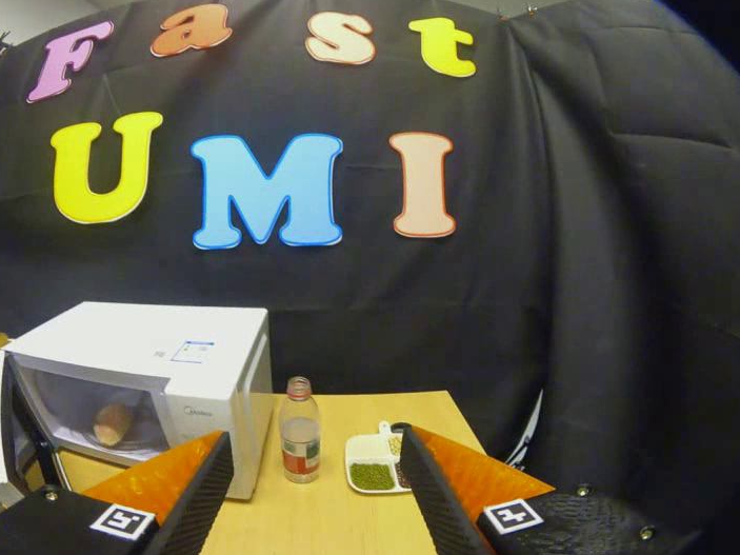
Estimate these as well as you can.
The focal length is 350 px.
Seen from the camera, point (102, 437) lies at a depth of 0.36 meters.
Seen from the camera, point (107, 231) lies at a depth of 0.64 meters.
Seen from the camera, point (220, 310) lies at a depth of 0.57 meters.
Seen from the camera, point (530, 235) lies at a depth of 0.88 meters.
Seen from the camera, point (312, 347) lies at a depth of 0.81 meters.
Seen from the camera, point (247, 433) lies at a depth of 0.38 meters.
